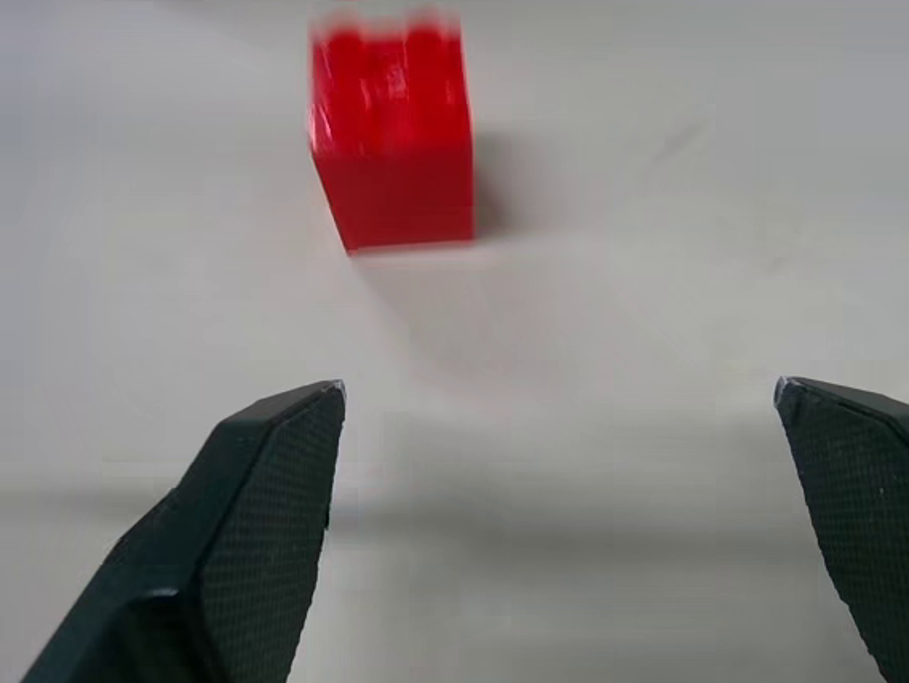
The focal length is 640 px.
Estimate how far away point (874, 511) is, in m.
0.077
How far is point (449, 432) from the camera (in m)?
0.120
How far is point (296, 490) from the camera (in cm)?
7.8
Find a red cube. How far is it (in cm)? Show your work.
Pixel: (393, 131)
Opposite edges: (386, 28), (396, 247)
Apparent size = √((396 − 386)² + (247 − 28)²) = 219 px
Actual size ≈ 4.3 cm
Depth = focal length × actual size / apparent size = 640 × 4.3 / 219 = 12.6 cm
